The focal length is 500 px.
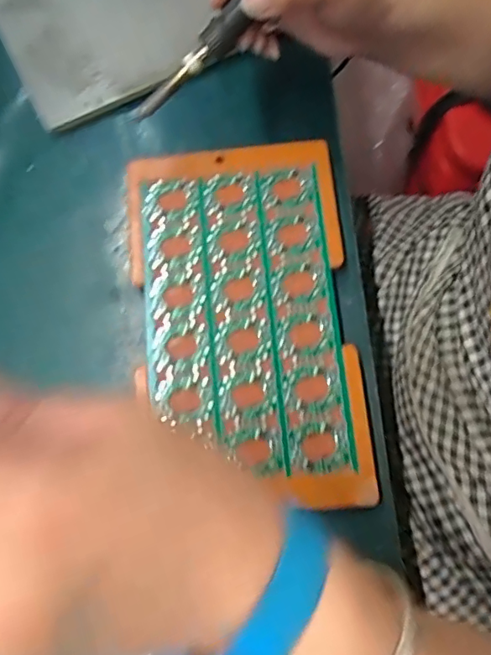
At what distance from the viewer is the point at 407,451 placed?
383 mm

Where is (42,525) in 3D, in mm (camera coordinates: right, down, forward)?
(-48, 47, 121)

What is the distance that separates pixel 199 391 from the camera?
310mm

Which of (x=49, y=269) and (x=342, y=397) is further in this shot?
(x=49, y=269)

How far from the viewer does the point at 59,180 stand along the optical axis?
1.212 ft

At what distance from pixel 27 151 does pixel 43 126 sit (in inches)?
0.91

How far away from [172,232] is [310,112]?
0.503ft

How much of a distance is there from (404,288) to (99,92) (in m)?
0.290

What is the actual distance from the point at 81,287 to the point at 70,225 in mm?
51

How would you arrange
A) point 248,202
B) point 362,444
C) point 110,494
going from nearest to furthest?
point 110,494, point 362,444, point 248,202

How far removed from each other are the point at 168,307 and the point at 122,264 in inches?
2.01

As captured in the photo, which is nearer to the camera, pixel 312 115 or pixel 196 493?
pixel 196 493

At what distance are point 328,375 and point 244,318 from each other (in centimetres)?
6.3

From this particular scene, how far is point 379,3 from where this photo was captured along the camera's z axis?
12.03 inches

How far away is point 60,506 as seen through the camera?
0.403 feet

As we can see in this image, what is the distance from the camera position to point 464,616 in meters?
0.367

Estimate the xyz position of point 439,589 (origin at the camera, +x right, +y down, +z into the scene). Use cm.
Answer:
(14.2, 19.1, 37.0)

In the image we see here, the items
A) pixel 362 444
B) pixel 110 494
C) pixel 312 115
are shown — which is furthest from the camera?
pixel 312 115

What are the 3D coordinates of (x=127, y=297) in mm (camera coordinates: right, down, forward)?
(-80, -21, 342)

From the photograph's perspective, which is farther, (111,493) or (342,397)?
(342,397)

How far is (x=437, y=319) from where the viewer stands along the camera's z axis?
36.7 centimetres

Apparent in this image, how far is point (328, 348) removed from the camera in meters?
0.312

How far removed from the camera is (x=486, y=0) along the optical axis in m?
0.352
